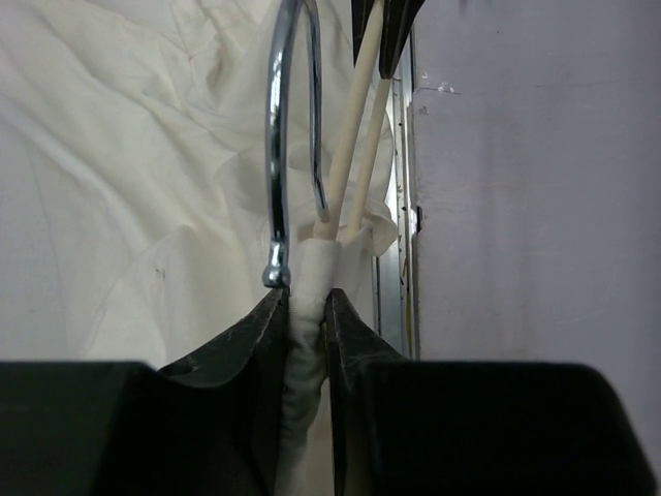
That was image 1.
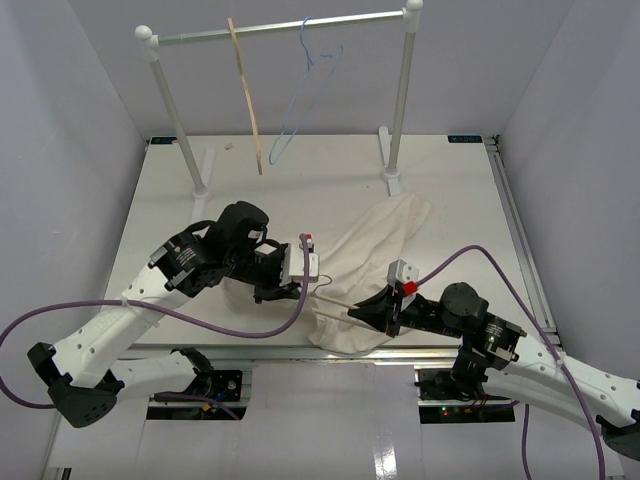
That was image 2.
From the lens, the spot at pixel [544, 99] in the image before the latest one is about 37.8 centimetres away.
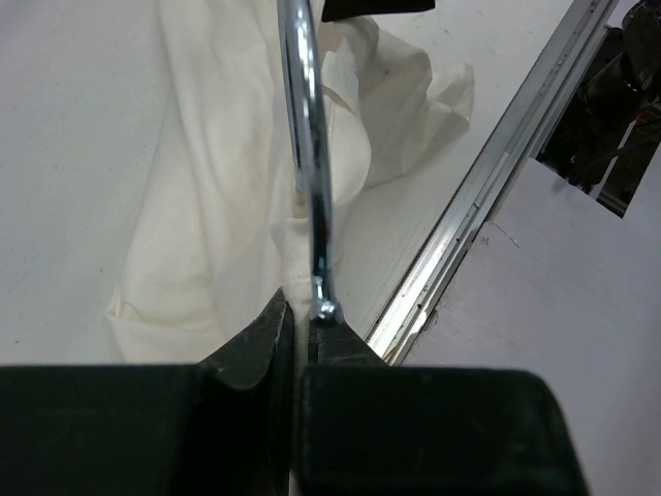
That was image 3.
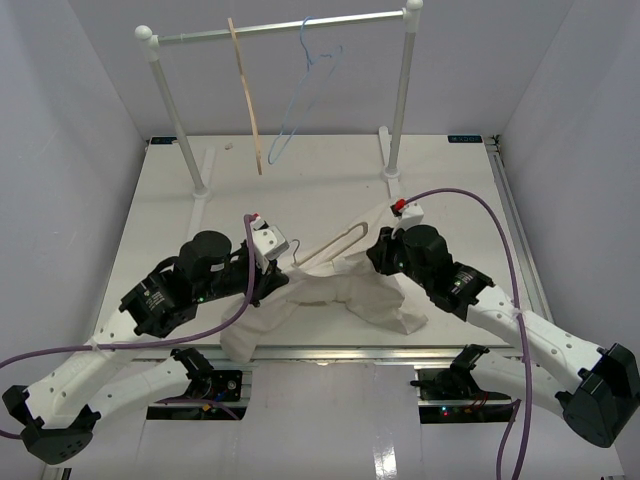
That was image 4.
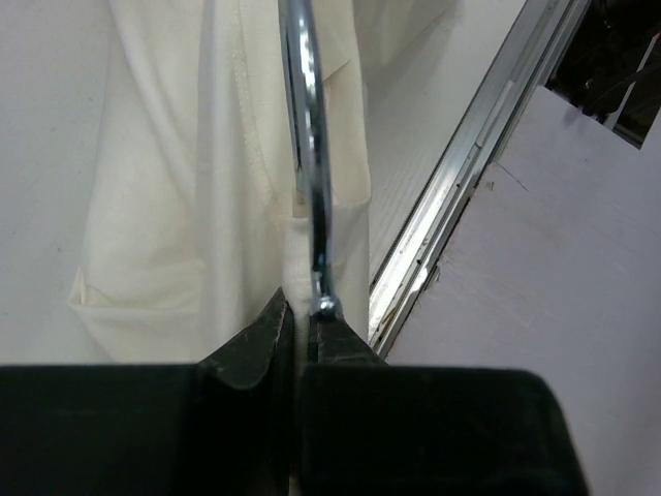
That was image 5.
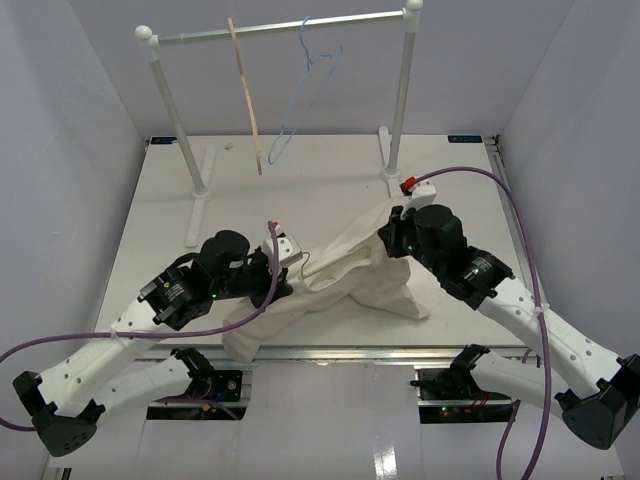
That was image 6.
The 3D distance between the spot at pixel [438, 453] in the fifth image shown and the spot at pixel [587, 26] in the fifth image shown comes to 49.6 centimetres.
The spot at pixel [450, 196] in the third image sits 42.9 centimetres from the camera.
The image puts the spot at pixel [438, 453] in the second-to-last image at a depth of 3.0 centimetres.
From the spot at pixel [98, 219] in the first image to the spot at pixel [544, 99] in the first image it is 45.2 centimetres.
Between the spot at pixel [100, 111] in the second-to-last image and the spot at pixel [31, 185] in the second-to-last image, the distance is 8.5 centimetres.
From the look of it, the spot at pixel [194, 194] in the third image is 39.1 centimetres from the camera.
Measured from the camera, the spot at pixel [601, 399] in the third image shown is 39.7 centimetres away.
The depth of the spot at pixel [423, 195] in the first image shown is 38.4 centimetres.
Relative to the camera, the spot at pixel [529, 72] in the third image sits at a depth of 46.9 centimetres.
